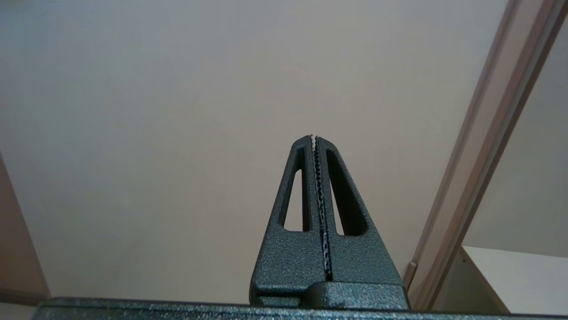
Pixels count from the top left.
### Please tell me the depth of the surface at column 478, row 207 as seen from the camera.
I'd estimate 21.6 inches.

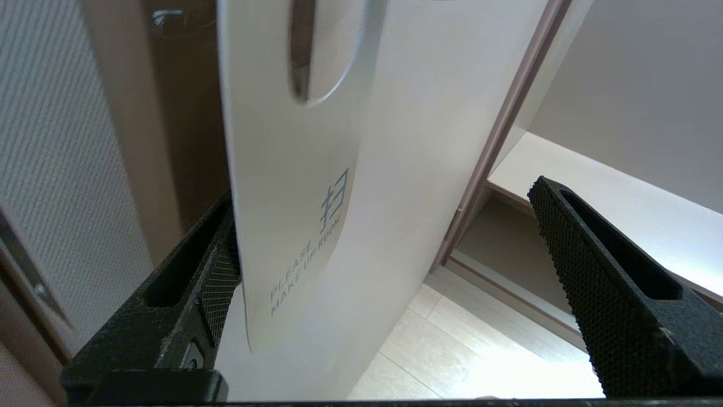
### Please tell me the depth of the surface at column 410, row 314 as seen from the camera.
I'd estimate 42.2 inches.

